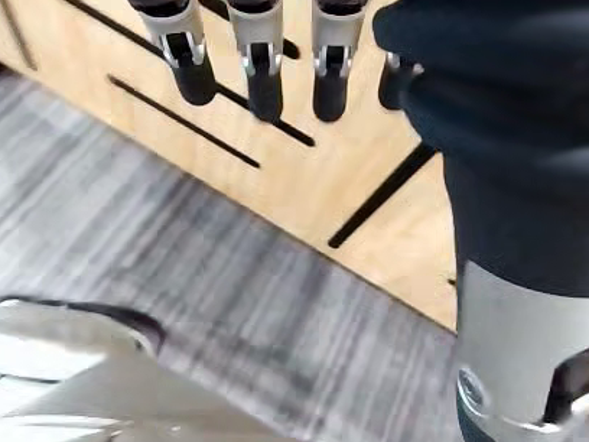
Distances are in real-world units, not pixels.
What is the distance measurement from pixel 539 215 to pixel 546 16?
29 mm

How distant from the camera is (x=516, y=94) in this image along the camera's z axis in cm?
5.4

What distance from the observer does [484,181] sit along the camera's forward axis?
0.215 ft

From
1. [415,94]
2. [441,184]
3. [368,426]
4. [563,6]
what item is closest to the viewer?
[563,6]

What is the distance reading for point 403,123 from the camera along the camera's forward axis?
0.33 metres

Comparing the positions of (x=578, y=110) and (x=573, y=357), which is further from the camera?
(x=573, y=357)

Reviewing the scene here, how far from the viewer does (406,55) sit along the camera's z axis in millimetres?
65

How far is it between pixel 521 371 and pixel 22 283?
59.0cm

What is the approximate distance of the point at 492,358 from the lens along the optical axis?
9.1cm

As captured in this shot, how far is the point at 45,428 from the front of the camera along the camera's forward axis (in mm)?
249

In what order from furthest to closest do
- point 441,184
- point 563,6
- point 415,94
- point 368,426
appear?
point 368,426, point 441,184, point 415,94, point 563,6

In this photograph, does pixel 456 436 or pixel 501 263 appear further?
pixel 456 436

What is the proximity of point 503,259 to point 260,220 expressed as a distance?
1.918ft

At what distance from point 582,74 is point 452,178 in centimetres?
2.8

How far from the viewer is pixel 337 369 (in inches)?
23.11

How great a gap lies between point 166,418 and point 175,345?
0.980ft

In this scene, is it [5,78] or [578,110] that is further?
[5,78]

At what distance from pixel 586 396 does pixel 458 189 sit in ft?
0.18

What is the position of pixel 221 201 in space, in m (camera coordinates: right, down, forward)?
(-0.108, -0.029, 0.650)

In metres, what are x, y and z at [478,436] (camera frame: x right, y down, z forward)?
(0.047, 0.055, 0.109)

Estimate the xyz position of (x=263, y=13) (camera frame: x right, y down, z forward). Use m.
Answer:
(-0.010, -0.065, 0.137)

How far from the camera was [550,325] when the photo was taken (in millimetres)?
77

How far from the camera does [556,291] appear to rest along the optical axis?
72mm
